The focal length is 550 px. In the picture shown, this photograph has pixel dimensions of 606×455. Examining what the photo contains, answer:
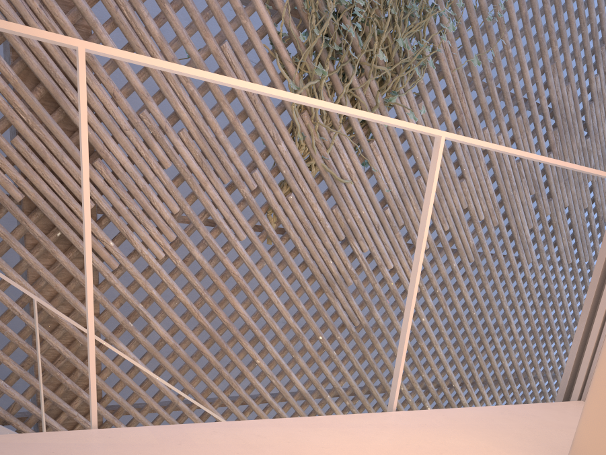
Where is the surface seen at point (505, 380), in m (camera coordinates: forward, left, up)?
(3.75, -1.40, -0.99)

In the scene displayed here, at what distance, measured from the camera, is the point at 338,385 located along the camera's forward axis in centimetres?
278

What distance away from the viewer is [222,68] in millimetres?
2387

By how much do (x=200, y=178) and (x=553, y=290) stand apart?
8.20 ft

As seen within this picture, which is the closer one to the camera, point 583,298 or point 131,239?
point 131,239

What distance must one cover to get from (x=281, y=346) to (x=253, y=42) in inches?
88.9

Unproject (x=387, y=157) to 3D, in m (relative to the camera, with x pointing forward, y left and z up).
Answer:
(2.85, -0.38, 0.29)

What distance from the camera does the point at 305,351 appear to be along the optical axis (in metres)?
2.72

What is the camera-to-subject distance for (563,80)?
3.48 meters

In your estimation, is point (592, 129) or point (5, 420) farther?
point (592, 129)

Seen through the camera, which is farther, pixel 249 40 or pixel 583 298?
pixel 583 298

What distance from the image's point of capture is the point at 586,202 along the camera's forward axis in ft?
12.4

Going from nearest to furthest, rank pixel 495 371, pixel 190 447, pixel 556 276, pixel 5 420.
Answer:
pixel 190 447 < pixel 5 420 < pixel 495 371 < pixel 556 276

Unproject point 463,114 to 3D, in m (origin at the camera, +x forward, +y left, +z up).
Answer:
(3.09, -0.77, 0.50)

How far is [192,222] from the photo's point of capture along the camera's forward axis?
7.65 ft

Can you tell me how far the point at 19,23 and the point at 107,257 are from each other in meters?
0.68

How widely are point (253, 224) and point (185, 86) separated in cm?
54

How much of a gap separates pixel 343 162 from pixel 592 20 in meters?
1.76

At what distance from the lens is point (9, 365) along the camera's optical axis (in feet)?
6.37

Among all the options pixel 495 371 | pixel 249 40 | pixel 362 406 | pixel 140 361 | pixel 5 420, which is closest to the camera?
pixel 5 420

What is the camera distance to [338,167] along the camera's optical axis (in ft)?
8.87

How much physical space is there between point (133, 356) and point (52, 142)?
2.47 feet

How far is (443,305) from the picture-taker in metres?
3.16
